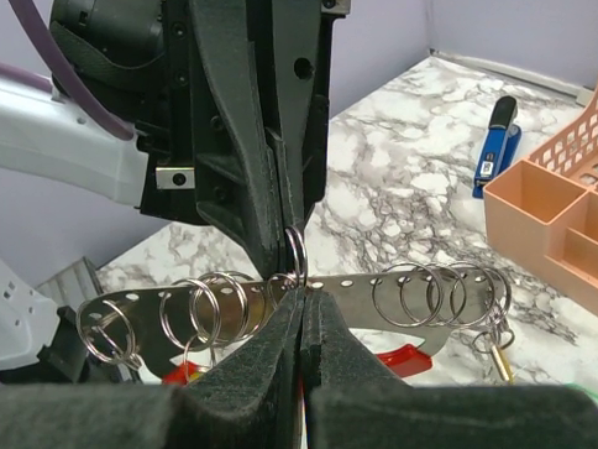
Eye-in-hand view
Prompt: At what distance from the camera does the spot at pixel (x=559, y=287) appear? Reply in plain English.
Response: I'd say 48.8 cm.

Prompt: I want the one farther from the camera, the spot at pixel (x=551, y=405) or the spot at pixel (x=496, y=202). Reply in plain English.
Response: The spot at pixel (x=496, y=202), I'd say.

Prompt: What's the spatial distance between the spot at pixel (x=559, y=287) and the spot at pixel (x=496, y=202)? Reply in plain English.
Response: That's roughly 11.1 cm.

Prompt: I'd like to know how much farther the spot at pixel (x=418, y=31) is than the spot at pixel (x=508, y=177) from where the camera is. Reply in plain English.
Response: by 41.2 cm

Prompt: Estimate the real-world distance between the spot at pixel (x=418, y=31) and the spot at pixel (x=146, y=140). Reply in plain English.
Response: Somewhere around 77.8 cm.

Prompt: Looking at this photo, is the spot at pixel (x=146, y=140) or the spot at pixel (x=480, y=170) farther from where the picture was taken? Reply in plain English.
Response: That would be the spot at pixel (x=480, y=170).

